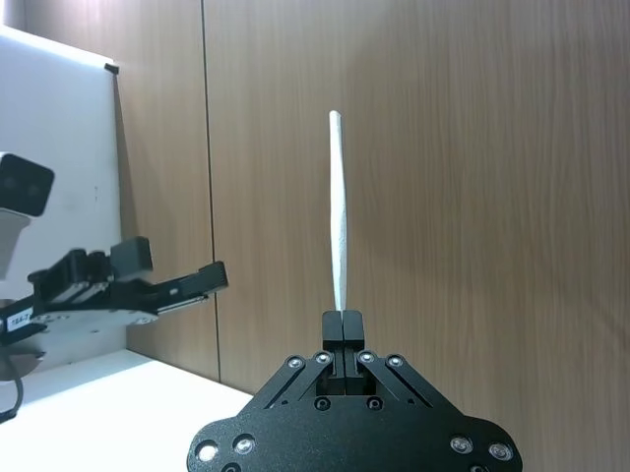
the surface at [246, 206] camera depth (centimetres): 62.3
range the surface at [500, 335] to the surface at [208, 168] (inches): 20.7
